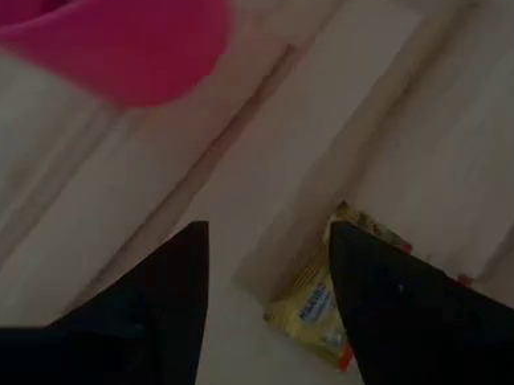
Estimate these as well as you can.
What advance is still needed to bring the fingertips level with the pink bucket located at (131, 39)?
~9.7 cm.
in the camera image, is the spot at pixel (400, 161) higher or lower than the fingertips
Higher.
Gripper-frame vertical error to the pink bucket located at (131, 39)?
4.5 cm up.
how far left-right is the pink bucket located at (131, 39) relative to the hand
5.4 cm to the left.
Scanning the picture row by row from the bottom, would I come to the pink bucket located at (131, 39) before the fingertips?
No.
